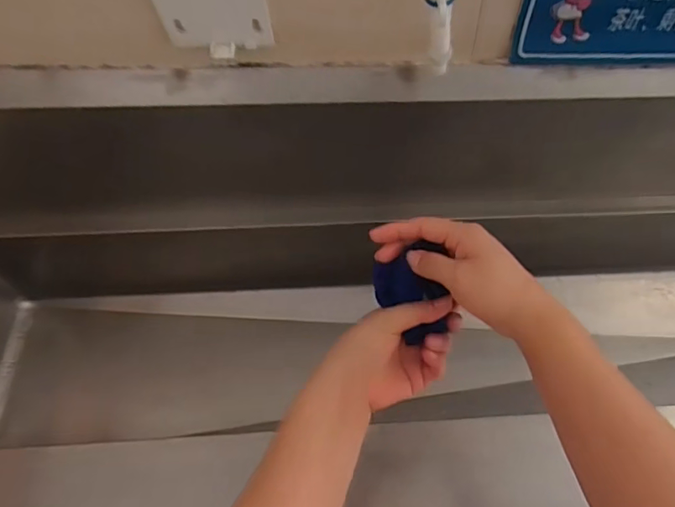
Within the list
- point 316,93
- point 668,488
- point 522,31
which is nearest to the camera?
point 668,488

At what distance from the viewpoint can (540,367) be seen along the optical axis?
375 mm

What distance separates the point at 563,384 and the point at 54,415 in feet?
3.011

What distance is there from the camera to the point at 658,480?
30.5 centimetres

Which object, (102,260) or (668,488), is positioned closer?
(668,488)

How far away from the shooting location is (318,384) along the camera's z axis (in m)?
0.416

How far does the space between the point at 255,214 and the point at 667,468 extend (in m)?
0.812

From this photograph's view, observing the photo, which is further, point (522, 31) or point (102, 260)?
point (102, 260)

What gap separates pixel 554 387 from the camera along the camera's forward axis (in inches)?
14.43

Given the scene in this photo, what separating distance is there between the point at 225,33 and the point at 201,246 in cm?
64.7

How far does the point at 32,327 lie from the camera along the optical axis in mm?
978

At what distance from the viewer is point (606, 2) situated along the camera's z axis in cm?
54.0

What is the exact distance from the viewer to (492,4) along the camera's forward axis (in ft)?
1.815

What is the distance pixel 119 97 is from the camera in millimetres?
674

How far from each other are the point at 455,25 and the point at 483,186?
0.241 metres

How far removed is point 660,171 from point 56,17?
0.864m

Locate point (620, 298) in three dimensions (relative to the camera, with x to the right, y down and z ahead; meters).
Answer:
(0.523, 0.083, 0.903)

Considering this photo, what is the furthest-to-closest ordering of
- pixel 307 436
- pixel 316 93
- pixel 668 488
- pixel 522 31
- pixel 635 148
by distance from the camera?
pixel 635 148 → pixel 316 93 → pixel 522 31 → pixel 307 436 → pixel 668 488

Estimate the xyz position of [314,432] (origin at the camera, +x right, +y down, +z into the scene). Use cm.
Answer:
(-1.4, 13.2, 39.4)

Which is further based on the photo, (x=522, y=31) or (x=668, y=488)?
(x=522, y=31)

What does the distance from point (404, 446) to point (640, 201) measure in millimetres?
566

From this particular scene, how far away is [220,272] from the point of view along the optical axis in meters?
1.203

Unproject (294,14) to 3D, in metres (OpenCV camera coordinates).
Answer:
(-0.041, -0.251, 0.570)
